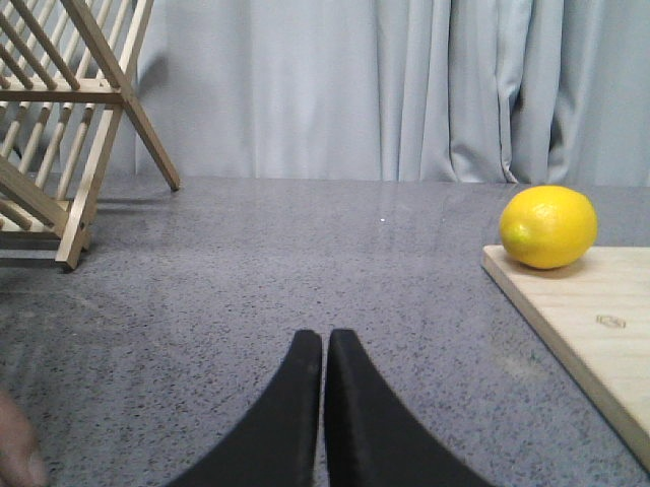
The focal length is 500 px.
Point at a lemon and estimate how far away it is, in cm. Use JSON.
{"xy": [548, 226], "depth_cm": 37.5}
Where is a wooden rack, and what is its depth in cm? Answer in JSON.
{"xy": [61, 122], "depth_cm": 50.3}
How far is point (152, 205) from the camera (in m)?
0.61
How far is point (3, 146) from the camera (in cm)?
48.1
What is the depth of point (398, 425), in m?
0.07
